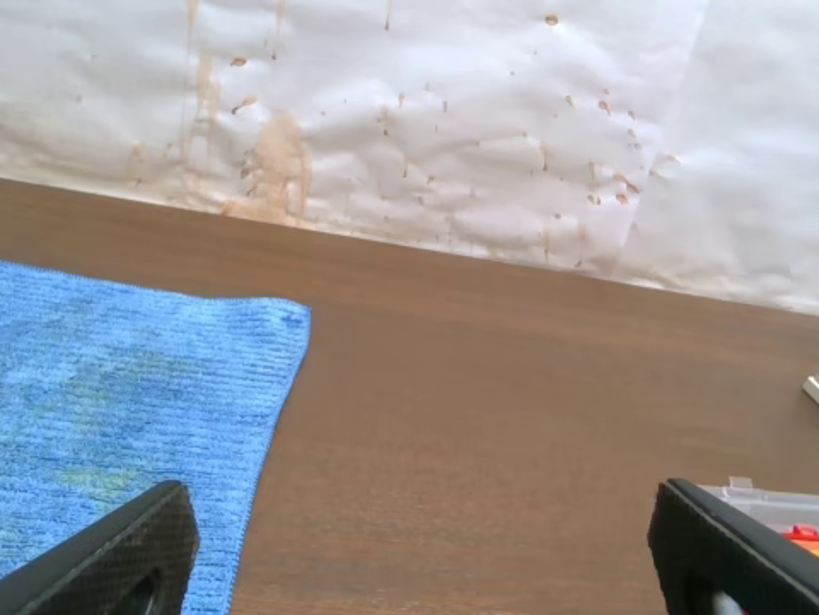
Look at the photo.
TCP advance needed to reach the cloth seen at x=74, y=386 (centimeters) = 18.8
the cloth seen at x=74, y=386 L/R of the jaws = left
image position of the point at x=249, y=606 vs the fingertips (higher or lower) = lower
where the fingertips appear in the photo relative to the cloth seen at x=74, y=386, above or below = below
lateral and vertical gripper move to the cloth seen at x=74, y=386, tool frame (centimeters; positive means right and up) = (-21.2, -11.3)
